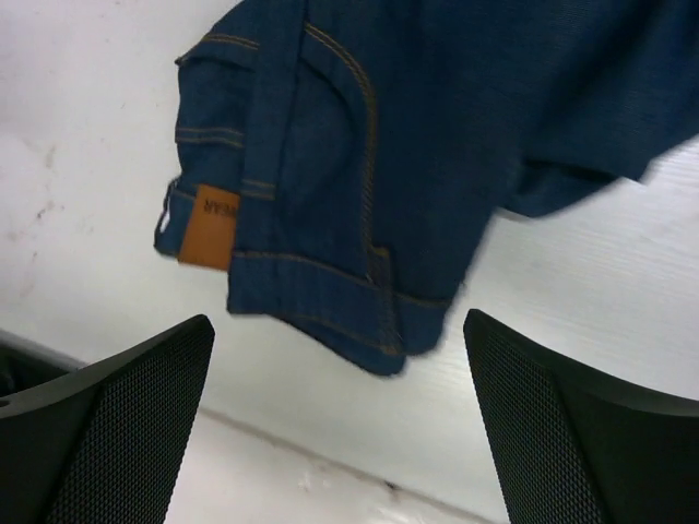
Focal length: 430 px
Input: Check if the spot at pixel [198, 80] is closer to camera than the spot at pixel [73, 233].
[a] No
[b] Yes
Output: b
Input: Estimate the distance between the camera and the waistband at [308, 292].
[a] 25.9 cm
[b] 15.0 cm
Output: a
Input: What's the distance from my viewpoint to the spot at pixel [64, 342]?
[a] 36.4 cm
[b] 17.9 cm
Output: a
